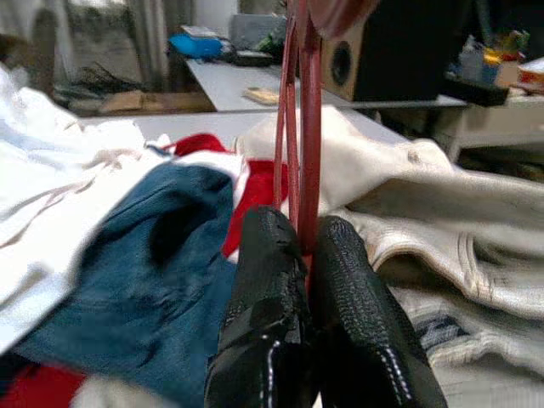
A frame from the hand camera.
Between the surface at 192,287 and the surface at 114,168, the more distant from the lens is the surface at 114,168.
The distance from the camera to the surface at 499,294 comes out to 20.1 cm.
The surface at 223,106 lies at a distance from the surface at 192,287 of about 64.2 cm.
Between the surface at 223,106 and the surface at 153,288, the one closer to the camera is the surface at 153,288.
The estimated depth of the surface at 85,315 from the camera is 15.0 cm.
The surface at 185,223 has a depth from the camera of 19.4 cm.
